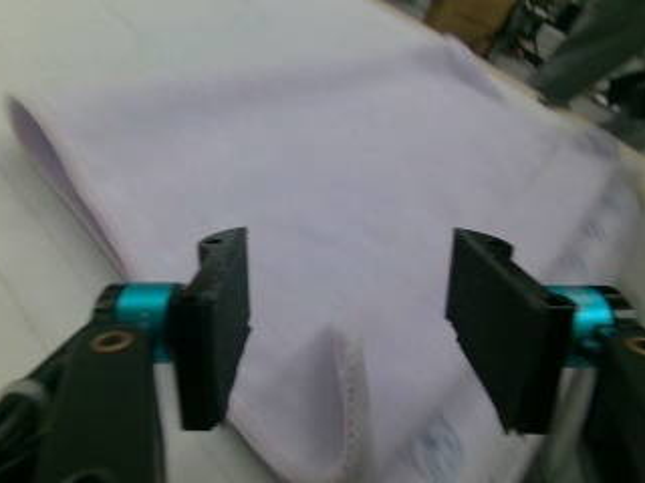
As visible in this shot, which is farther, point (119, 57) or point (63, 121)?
point (119, 57)

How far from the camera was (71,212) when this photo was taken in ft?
0.551

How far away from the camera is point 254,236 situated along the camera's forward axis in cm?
18.8

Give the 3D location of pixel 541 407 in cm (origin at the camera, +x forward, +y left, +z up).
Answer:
(7.1, -3.5, -2.7)

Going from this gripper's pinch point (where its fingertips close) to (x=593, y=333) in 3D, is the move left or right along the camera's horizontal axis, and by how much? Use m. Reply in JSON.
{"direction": "right", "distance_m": 0.039}

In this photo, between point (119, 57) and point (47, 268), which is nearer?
point (47, 268)

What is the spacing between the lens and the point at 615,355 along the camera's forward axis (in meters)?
0.062

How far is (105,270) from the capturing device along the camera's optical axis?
15.5cm

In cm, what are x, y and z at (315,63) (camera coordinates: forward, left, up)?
(31.5, 0.5, 12.9)

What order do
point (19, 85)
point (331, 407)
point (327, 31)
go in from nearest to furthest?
1. point (331, 407)
2. point (19, 85)
3. point (327, 31)

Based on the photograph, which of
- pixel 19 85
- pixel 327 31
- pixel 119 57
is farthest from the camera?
pixel 327 31

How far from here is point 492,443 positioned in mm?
150

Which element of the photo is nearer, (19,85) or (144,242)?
(144,242)

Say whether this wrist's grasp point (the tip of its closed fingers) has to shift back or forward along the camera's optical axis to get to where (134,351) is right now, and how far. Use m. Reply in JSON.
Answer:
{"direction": "back", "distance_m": 0.053}

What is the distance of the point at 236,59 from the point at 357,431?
0.897 feet

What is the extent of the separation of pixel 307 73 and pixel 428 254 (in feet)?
0.521

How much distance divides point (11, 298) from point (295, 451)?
102 mm

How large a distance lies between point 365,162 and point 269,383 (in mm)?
155

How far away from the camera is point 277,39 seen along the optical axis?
0.353m

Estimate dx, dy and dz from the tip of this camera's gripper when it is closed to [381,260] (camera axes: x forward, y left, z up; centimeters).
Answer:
(8.7, -2.1, -0.1)

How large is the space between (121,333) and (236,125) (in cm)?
19.3

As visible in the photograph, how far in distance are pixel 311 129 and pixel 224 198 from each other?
0.086 meters

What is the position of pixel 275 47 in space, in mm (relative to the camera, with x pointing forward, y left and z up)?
(342, 38, 153)

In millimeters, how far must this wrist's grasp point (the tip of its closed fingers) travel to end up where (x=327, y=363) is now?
50

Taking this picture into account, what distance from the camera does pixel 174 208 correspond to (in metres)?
0.185

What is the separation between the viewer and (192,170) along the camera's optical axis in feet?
0.676

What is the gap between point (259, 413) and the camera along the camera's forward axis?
13.2 cm
